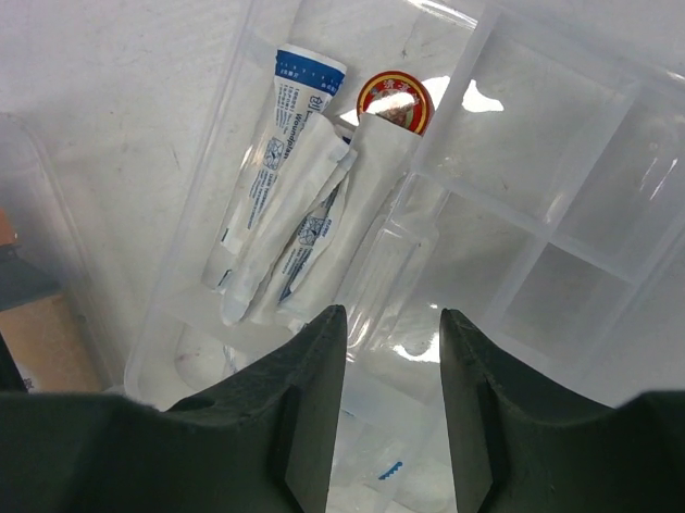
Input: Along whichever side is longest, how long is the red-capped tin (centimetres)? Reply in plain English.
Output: The longest side of the red-capped tin is approximately 2.6 centimeters.
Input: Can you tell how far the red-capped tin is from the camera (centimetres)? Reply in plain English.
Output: The camera is separated from the red-capped tin by 16.5 centimeters.
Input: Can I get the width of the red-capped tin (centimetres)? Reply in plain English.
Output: The estimated width of the red-capped tin is 1.7 centimeters.
